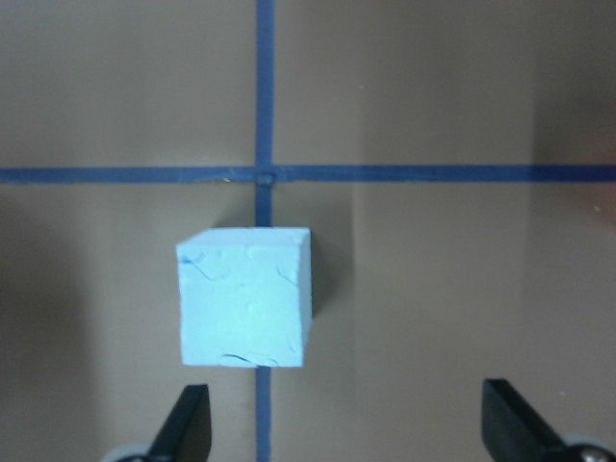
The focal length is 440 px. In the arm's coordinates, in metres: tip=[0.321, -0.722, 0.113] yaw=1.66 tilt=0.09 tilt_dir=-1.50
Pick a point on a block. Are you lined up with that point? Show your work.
Block: at (244, 276)
Spot straight below the gripper: (346, 310)
Error right in the image: about -0.047 m
Error up in the image: about 0.033 m
Image right, in the arm's axes = (cos(yaw), sin(yaw)) = (cos(1.66), sin(1.66)) = (-0.089, 0.996)
Image up, in the arm's axes = (-sin(yaw), cos(yaw)) = (-0.996, -0.089)
Move = error right * image right + error up * image up = -0.047 * (-0.089, 0.996) + 0.033 * (-0.996, -0.089) = (-0.029, -0.050) m
Goal = tip + move = (0.321, -0.722) + (-0.029, -0.050) = (0.292, -0.772) m
Distance to move = sqrt((-0.029)^2 + (-0.050)^2) = 0.058 m
Lined up (within 0.02 m)? 0.058 >= 0.02, so no
